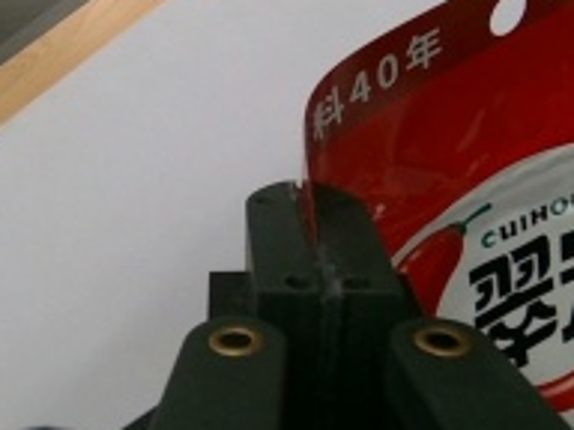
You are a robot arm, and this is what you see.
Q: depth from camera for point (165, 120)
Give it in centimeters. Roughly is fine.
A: 35cm
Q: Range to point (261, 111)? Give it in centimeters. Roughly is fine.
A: 34cm
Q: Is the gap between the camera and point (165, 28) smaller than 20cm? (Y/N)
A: N
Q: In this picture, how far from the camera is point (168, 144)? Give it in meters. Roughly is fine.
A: 0.34m
